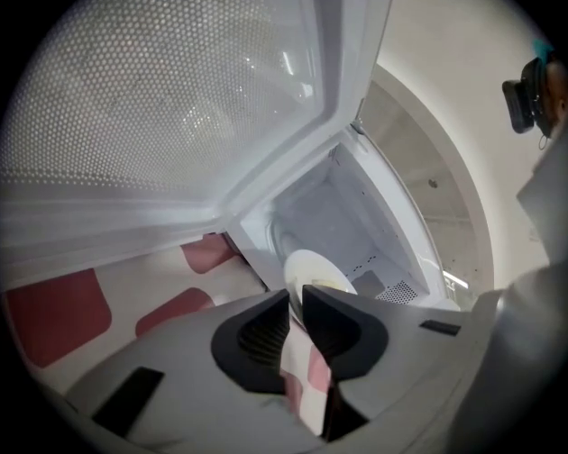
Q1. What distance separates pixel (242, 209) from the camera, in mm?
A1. Maybe 178 millimetres.

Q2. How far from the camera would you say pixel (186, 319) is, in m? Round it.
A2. The camera is 0.06 metres from pixel (186, 319).

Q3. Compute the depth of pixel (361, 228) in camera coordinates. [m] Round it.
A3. That's 0.38 metres.

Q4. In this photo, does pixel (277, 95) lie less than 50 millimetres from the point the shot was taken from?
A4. no

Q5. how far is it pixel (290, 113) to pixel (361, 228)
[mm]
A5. Approximately 383 millimetres.

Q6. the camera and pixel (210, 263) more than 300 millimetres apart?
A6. no

